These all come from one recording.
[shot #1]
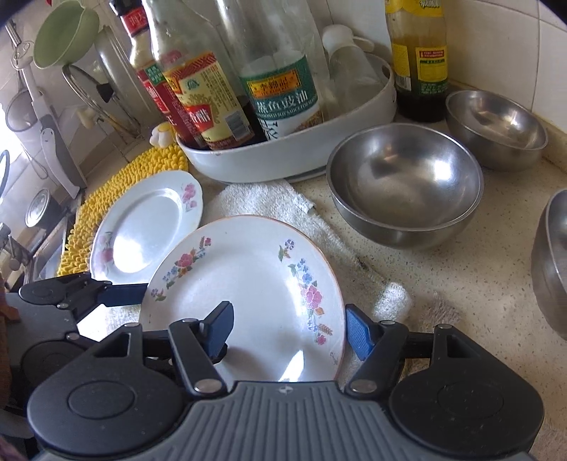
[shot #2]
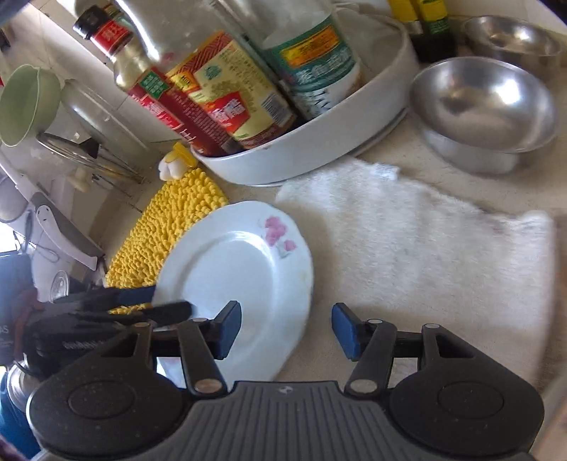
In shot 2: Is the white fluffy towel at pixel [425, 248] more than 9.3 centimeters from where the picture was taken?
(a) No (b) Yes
(b)
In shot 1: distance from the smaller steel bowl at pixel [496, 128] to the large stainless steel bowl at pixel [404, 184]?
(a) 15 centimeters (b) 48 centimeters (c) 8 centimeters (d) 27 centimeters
(a)
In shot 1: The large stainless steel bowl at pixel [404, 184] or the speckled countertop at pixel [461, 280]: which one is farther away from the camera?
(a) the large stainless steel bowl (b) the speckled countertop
(a)
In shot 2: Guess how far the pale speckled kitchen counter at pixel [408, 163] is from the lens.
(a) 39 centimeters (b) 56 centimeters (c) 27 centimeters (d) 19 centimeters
(d)
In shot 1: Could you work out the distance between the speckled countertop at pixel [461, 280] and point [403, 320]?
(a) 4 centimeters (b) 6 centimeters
(b)
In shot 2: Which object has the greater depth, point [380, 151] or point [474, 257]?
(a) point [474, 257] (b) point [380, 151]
(b)
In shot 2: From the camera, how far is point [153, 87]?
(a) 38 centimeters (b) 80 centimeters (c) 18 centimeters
(c)
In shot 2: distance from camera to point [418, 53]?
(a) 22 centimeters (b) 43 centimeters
(a)
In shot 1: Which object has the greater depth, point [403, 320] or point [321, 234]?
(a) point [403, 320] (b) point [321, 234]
(b)
